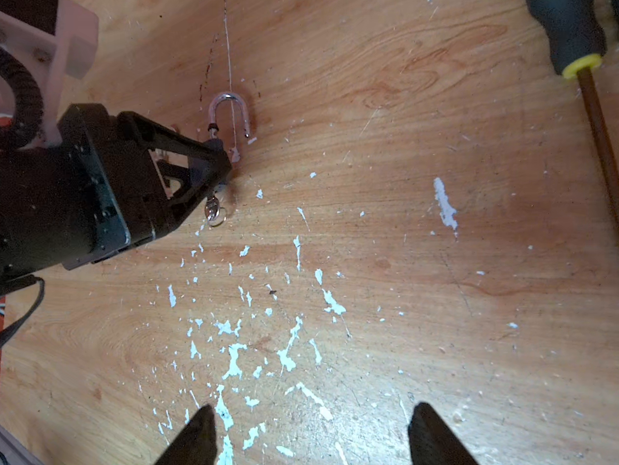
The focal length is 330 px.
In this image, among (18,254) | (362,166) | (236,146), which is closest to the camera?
(18,254)

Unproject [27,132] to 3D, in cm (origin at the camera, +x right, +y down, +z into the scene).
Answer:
(-13.2, -4.4, 15.5)

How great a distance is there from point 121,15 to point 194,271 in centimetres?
32.9

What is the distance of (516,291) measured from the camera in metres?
0.158

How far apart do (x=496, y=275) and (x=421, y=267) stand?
1.48 inches

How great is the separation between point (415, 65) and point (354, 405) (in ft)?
0.649

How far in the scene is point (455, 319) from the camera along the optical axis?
0.566ft

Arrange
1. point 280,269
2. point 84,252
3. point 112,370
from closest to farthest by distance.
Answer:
point 84,252 < point 280,269 < point 112,370

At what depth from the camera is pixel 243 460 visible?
0.250 meters

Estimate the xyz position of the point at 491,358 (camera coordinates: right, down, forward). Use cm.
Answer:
(9.2, 6.0, 16.2)

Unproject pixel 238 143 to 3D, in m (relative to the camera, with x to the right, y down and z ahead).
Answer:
(-0.059, -0.070, 0.276)

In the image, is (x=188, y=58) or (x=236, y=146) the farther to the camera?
(x=188, y=58)

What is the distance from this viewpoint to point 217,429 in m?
0.267

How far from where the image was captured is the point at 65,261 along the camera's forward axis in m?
0.185

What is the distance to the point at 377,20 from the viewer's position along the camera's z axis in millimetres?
211

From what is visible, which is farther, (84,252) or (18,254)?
(84,252)

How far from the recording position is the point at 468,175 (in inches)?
6.85

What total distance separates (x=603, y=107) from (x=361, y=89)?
125 mm

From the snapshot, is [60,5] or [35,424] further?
[35,424]

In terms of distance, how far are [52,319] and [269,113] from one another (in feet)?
1.430

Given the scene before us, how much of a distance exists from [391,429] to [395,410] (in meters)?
0.011

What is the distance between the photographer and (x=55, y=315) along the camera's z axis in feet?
1.503

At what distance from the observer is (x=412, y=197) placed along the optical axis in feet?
0.623
